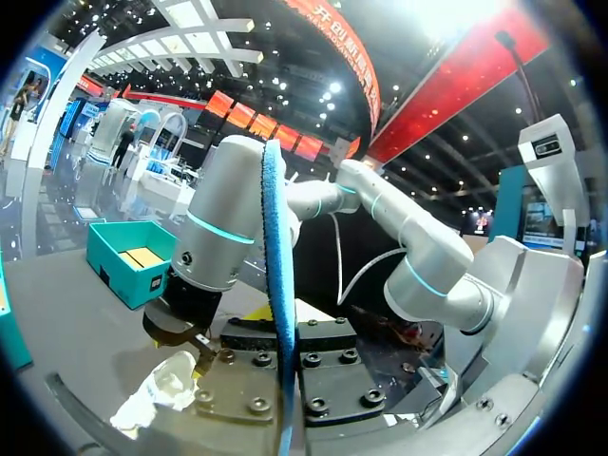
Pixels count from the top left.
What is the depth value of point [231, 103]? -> 5717 mm.
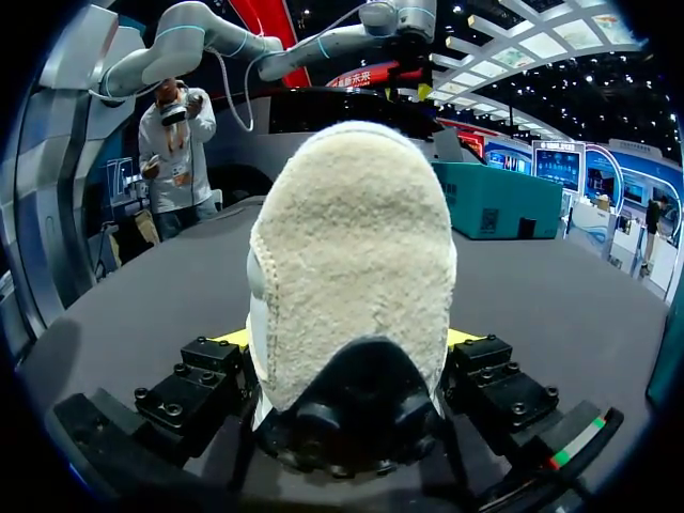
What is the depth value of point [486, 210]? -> 356 mm.
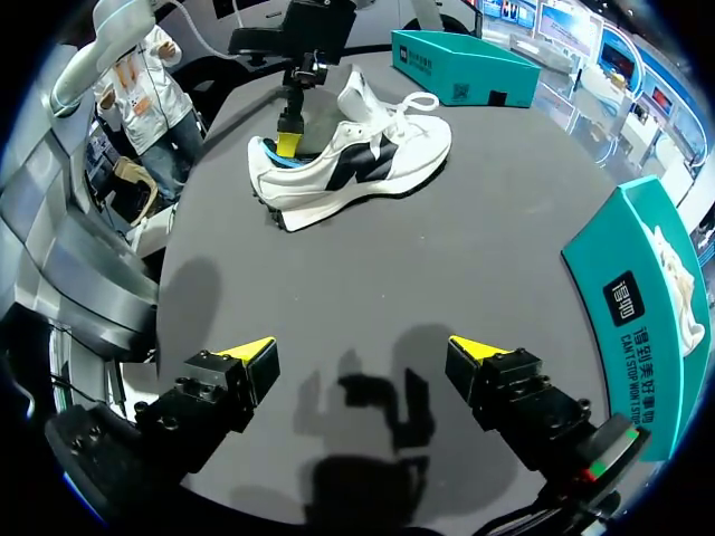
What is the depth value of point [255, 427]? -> 191 mm.
